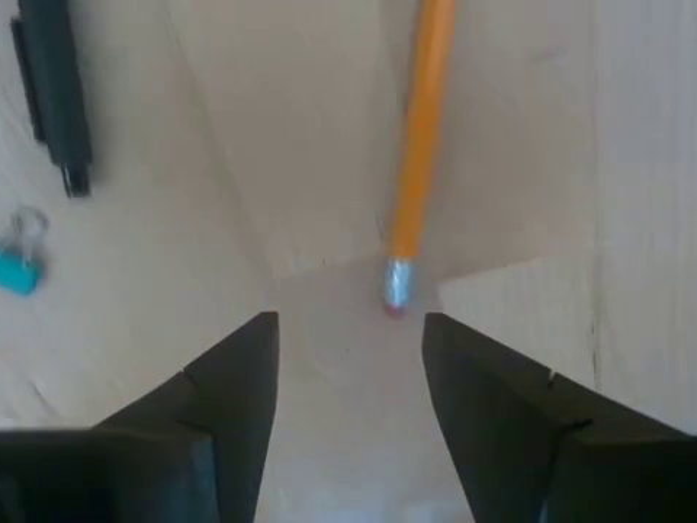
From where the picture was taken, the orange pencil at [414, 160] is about twelve centimetres away.
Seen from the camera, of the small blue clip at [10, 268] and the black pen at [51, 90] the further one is the small blue clip.
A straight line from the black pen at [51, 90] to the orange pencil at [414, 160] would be nine centimetres long.
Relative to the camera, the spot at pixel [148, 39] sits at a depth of eleven centimetres.
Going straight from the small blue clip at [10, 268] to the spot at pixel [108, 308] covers three centimetres.
